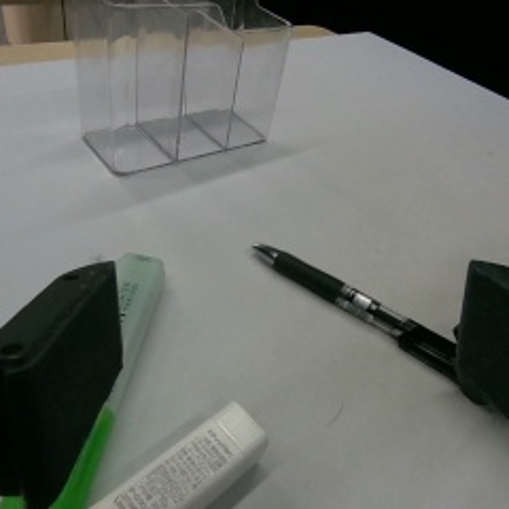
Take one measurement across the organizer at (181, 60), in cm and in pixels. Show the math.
Physical size: about 13.3 cm
Opposite edges: (79, 86), (278, 86)
Size in the image = 278 - 79 = 199 px
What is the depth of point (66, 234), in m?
0.245
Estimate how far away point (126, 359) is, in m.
0.185
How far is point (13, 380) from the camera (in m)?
0.062
